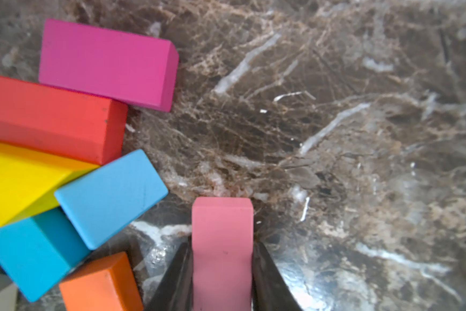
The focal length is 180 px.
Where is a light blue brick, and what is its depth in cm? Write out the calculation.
Location: (110, 198)
Edges: (96, 169), (130, 222)
Span in pixels = √((130 - 96)² + (222 - 169)²) = 63 px
Real span ≈ 2.7 cm
Distance from the camera = focal length · real span / span in pixels = 180 · 2.7 / 63 = 7.7 cm
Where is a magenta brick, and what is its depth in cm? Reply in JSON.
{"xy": [105, 63], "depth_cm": 8.2}
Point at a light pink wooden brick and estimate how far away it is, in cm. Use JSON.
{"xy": [222, 226], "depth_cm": 8.4}
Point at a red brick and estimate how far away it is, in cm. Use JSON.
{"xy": [52, 117], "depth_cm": 8.2}
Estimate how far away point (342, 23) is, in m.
0.090
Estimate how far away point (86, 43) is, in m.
0.082
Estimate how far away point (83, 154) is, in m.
0.083
